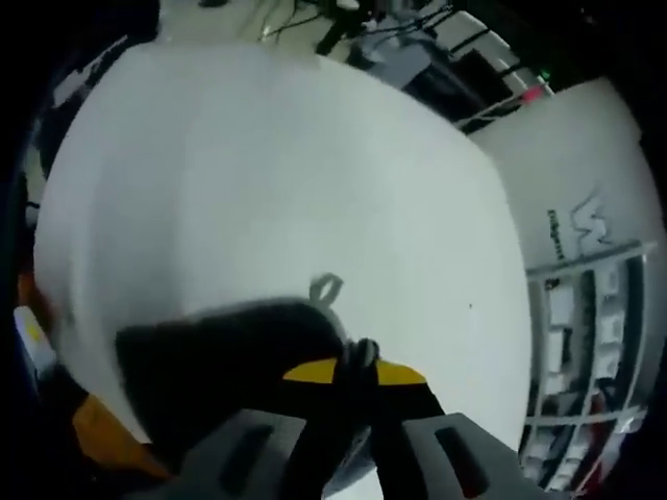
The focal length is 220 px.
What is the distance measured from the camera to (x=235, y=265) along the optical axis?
159mm

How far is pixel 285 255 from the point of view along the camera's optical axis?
185mm

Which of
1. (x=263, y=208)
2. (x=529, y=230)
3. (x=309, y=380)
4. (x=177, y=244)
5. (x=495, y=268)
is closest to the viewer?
(x=309, y=380)

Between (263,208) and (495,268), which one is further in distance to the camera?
(495,268)

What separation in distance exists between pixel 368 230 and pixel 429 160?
0.786 ft

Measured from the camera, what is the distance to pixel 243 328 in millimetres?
143

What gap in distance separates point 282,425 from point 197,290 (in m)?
0.13

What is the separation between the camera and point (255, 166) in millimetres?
183

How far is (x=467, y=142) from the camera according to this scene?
22.86 inches

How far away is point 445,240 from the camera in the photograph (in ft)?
1.09

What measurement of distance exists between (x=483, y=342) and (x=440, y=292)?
19.1 centimetres

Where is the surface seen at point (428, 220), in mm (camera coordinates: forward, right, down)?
(317, 124, -59)

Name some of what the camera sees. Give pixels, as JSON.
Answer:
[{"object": "towel", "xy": [229, 344]}]

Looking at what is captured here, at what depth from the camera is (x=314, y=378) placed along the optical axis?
0.09 meters

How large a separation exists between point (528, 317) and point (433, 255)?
748 millimetres

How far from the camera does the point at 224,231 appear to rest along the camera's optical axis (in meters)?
0.16

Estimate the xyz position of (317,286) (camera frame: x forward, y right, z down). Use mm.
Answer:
(195, -26, 25)

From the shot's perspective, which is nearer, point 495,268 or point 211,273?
point 211,273
